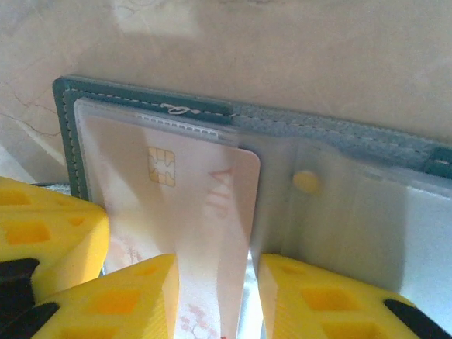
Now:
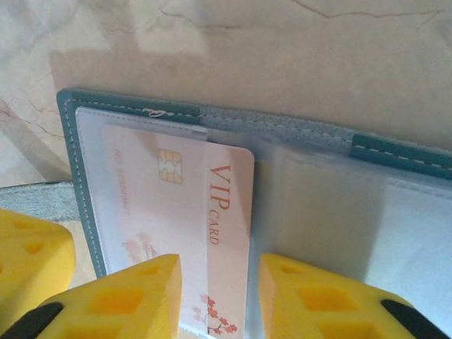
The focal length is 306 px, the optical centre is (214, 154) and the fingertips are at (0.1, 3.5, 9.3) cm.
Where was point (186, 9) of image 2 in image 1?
out of view
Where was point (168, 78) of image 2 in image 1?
[182, 66]
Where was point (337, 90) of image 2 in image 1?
[397, 80]
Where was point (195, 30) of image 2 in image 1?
[218, 6]
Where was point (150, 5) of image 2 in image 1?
out of view
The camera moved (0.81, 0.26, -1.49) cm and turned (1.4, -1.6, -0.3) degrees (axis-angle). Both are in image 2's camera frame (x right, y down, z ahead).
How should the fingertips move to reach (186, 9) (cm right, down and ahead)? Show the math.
Same point in image 1: out of view, so can't triangulate
Depth: about 8.2 cm
Right of the camera = (x - centre x) * depth / focal length = (186 - 214) * 8.2 / 306 = -0.8 cm
Down from the camera = (y - centre y) * depth / focal length = (9 - 154) * 8.2 / 306 = -3.9 cm
From the fingertips = (right, down, depth) - fingertips = (-0.8, -3.9, 8.2) - (0.1, 3.5, 9.3) = (-0.9, -7.4, -1.1) cm
Would the fingertips close on that exact spot? no
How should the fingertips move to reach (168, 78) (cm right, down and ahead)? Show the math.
Same point in image 1: (182, 66)
Lens distortion: small
With the camera's turn undone = (182, 66) rotated by (-1.4, 1.6, 0.3) degrees = (191, 74)
Disparity in x = 191 - 168 = 23 px
Pixels from centre = 191 - 214 = -23 px
Depth = (focal length * move right - pixels from centre * move ahead) / disparity = (306 * 0.81 - (-23) * (-1.49)) / 23 = (247.86 - 34.27) / 23 = 213.59 / 23 = 9.3 cm
Right of the camera = (x - centre x) * depth / focal length = (168 - 214) * 9.3 / 306 = -1.4 cm
Down from the camera = (y - centre y) * depth / focal length = (78 - 154) * 9.3 / 306 = -2.3 cm
From the fingertips = (right, down, depth) - fingertips = (-1.4, -2.3, 9.3) - (0.1, 3.5, 9.3) = (-1.5, -5.8, 0.0) cm
Would the fingertips close on that exact spot? no
